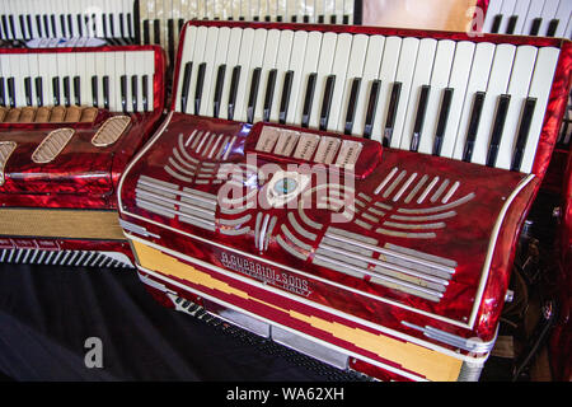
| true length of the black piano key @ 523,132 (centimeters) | 7.8 |
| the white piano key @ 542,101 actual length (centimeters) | 13.3 |
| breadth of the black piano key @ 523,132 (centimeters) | 1.1 |
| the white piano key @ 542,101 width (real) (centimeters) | 2.0 |
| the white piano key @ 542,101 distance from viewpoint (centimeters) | 62.2 |
